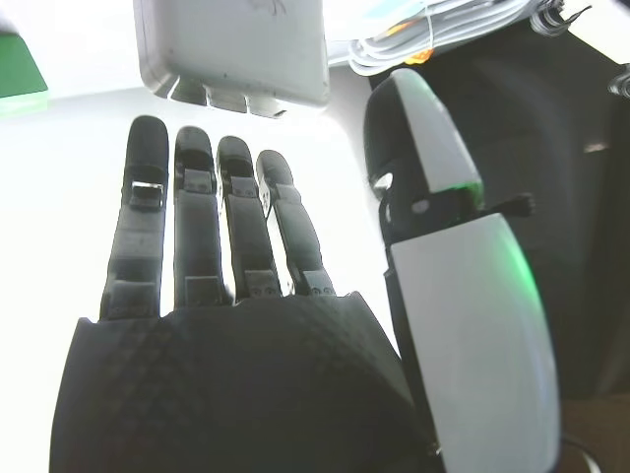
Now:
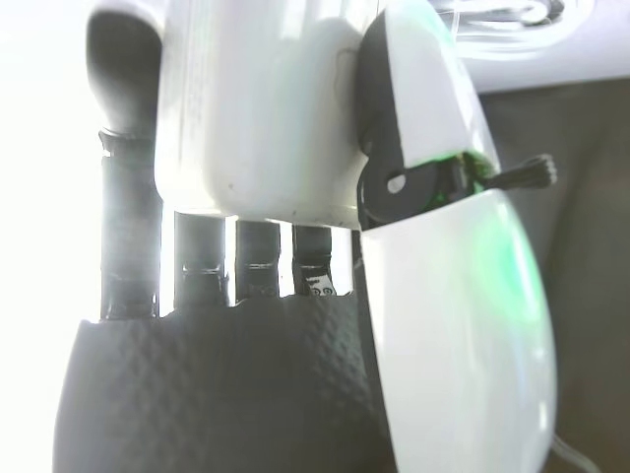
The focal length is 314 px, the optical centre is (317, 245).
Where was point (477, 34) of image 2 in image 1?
[452, 25]
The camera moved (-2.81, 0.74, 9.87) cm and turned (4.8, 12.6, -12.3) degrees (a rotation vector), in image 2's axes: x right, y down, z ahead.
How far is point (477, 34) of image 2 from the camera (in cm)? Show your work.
Match in image 1: (452, 25)
Lens distortion: too large to triangulate
Depth by eye ≈ 25.4 cm
